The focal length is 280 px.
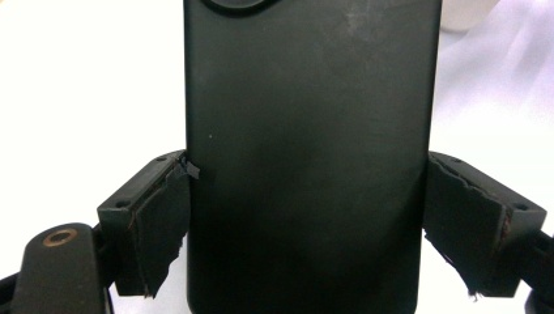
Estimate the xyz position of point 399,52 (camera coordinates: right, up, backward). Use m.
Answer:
(0.037, 0.032, -0.085)

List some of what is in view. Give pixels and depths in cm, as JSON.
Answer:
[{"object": "case", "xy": [307, 118], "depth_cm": 8.9}]

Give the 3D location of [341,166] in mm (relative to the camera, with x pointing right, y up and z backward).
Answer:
(20, -3, -89)

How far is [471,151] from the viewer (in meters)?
0.18

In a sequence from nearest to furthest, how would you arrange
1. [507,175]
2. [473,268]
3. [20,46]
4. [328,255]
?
[473,268], [328,255], [507,175], [20,46]

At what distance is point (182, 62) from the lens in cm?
22.6

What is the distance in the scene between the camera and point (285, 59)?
87 mm

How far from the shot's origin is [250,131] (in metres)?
0.09

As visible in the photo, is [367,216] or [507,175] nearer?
[367,216]

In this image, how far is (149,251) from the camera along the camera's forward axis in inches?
2.80

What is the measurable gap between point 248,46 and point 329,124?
0.04 m

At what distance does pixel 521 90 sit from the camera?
19.6 centimetres

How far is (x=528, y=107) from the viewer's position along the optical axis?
0.19 metres

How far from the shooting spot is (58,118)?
8.52 inches

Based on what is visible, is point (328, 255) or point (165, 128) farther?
point (165, 128)

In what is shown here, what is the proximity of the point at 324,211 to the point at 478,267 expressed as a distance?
42mm

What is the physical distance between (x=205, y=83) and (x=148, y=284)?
5.9 centimetres
